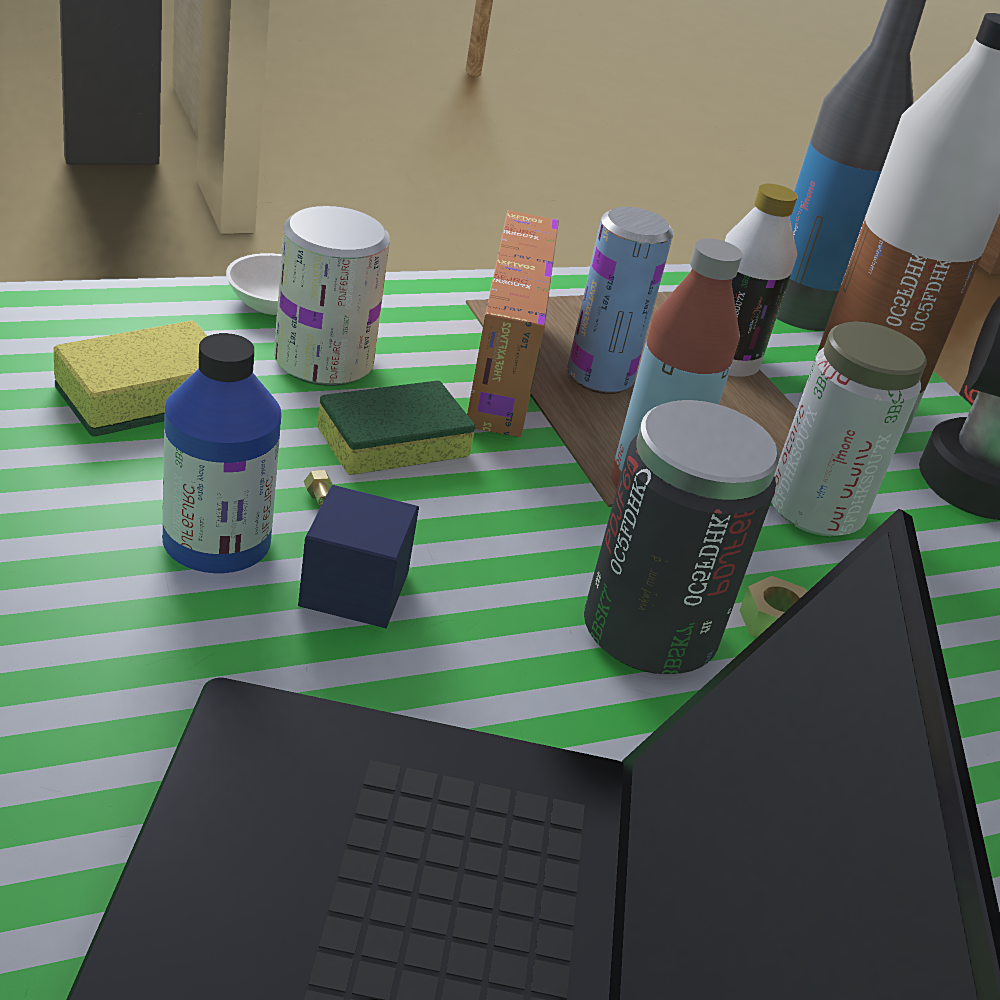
The physical length of the jar at 847,427 comes to roughly 14.5 centimeters.
To grasp the box at 513,324, the gripper must open about 4.0 centimeters.
The span of the sponge at 394,426 along its longest direction is 10.0 centimeters.
